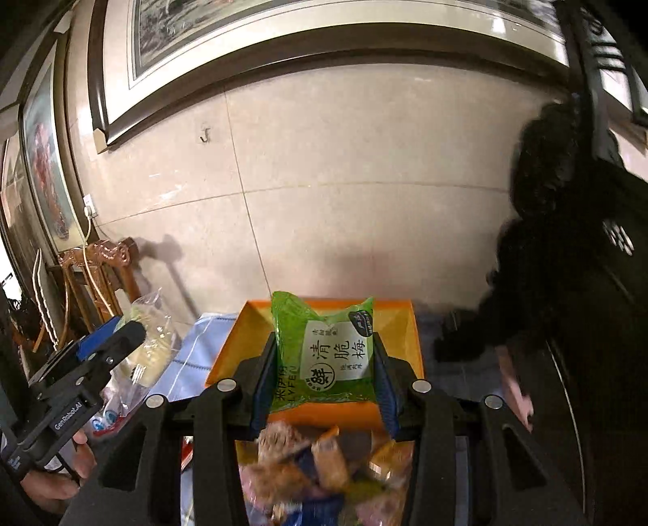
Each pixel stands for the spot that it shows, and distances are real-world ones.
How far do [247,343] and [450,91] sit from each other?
57.7 centimetres

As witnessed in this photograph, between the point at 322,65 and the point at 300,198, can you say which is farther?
the point at 300,198

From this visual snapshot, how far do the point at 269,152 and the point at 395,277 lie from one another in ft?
1.061

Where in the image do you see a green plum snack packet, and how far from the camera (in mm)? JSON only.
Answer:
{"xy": [324, 356], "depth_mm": 104}

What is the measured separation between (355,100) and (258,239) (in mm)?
314

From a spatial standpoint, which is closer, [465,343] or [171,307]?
[465,343]

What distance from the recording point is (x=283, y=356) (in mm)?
103

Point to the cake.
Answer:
[151, 344]

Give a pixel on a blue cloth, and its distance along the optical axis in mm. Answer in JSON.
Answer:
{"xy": [202, 352], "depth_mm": 527}

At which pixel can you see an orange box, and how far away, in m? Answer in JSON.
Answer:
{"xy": [401, 323], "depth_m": 0.471}

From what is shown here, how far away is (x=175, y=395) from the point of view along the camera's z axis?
422 mm

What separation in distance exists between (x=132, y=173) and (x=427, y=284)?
0.727 meters

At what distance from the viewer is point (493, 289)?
335 mm

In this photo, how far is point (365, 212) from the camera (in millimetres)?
407

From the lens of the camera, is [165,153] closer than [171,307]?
Yes

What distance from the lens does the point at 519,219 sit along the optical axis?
26.6cm

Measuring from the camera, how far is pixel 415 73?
26.0 cm

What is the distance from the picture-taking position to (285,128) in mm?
348

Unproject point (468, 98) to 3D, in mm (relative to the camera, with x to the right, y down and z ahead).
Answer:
(215, -267, 260)

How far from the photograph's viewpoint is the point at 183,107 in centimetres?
33.7

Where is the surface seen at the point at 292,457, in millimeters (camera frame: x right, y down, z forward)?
(-49, 267, 295)
